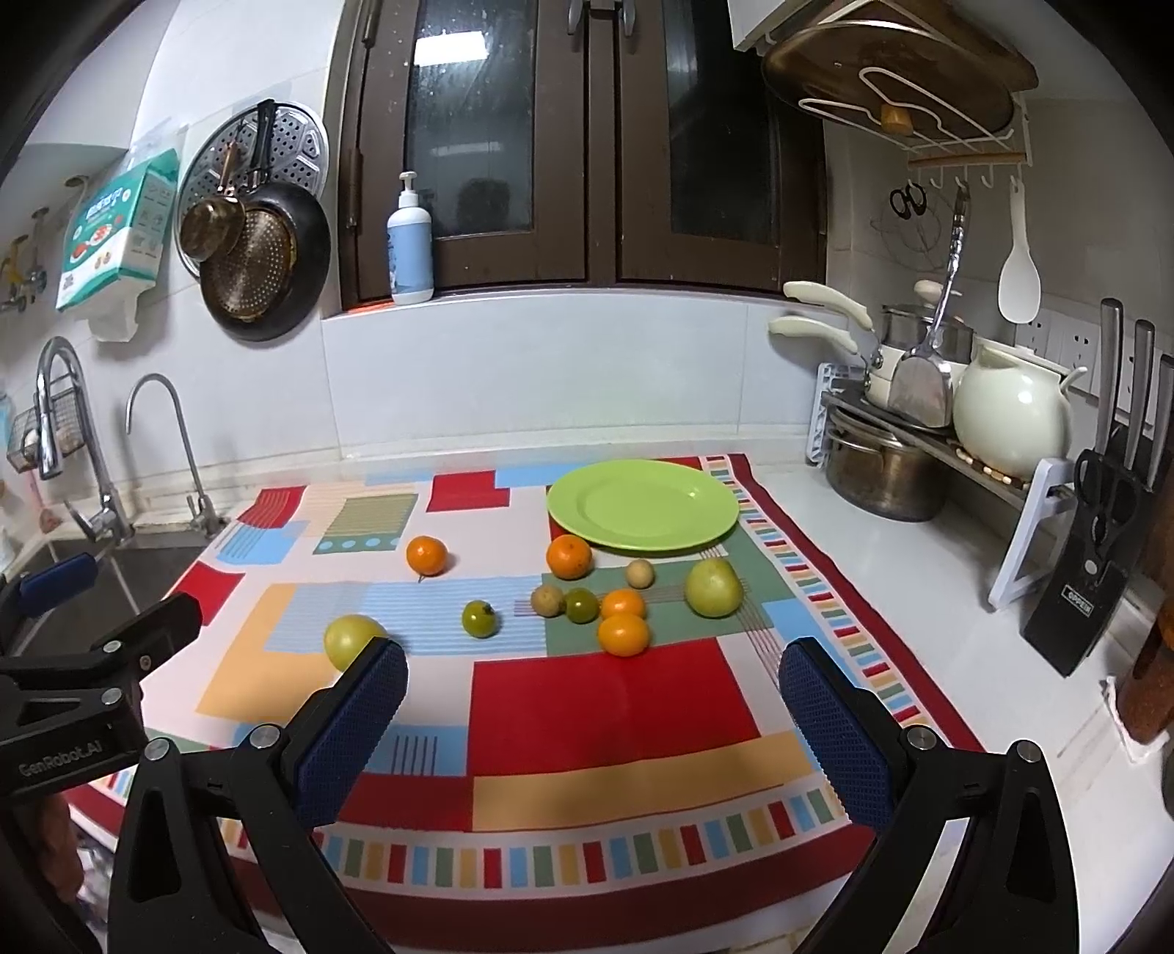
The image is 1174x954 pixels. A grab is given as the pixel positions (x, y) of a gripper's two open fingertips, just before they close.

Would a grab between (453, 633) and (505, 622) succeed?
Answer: Yes

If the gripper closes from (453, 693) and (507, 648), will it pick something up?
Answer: No

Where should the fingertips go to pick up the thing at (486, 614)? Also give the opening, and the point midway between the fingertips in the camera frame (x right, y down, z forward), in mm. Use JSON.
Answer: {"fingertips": [[451, 633], [508, 622]], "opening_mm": 47, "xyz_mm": [-91, 98, 343]}

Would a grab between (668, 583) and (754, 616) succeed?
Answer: Yes

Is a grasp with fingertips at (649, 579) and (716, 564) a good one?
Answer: No

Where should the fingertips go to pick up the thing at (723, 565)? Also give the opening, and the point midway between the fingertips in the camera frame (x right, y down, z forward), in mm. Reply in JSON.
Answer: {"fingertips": [[660, 604], [756, 591]], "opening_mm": 88, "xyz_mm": [97, 77, 362]}

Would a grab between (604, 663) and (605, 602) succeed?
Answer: Yes

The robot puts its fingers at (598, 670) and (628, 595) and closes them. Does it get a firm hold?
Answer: Yes

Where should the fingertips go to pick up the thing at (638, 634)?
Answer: [[591, 655], [660, 625]]

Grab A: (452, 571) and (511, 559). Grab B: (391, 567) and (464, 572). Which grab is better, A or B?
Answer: B

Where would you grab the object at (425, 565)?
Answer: [[401, 570], [457, 558]]

